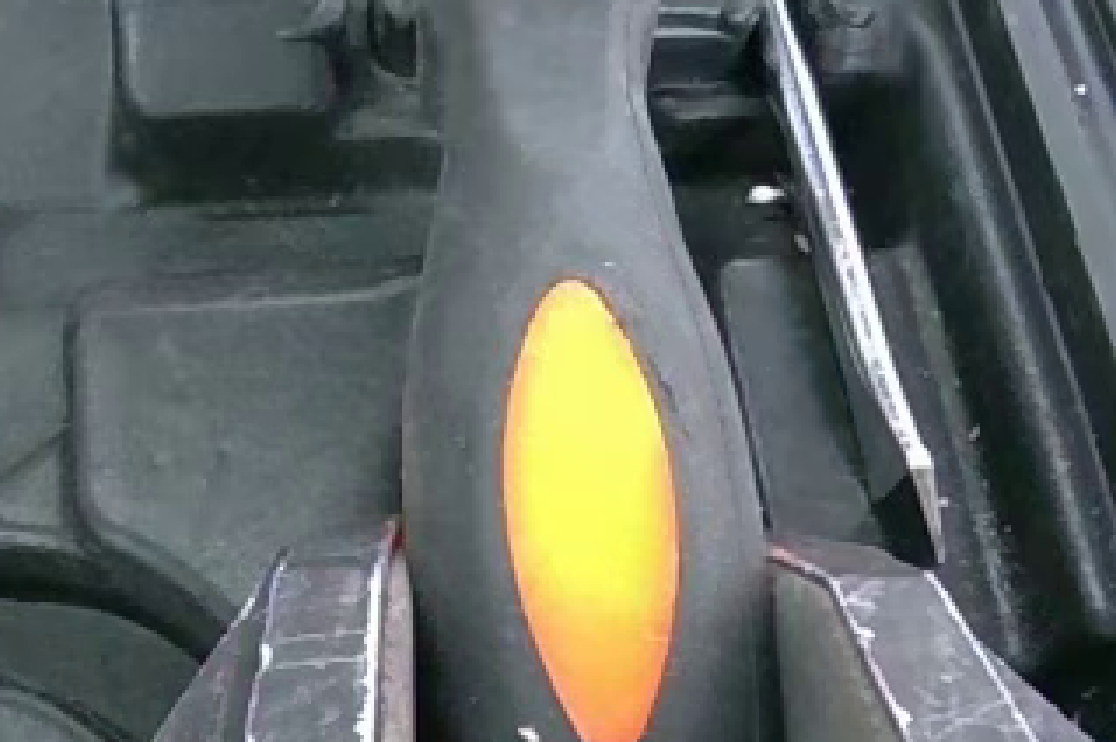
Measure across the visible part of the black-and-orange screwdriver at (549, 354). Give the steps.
True size ≈ 2.1 cm
Edges: (411, 363), (718, 343)
Size in pixels = √((718 - 411)² + (363 - 343)²) = 308 px
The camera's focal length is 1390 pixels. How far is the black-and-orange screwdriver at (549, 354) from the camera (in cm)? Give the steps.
Depth = focal length × true size / size in pixels = 1390 × 2.1 / 308 = 9.5 cm
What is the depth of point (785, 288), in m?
0.132
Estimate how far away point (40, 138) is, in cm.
14.2
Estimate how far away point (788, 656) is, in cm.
8.8
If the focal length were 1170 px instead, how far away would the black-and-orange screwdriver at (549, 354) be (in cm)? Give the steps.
Depth = focal length × true size / size in pixels = 1170 × 2.1 / 308 = 8.0 cm
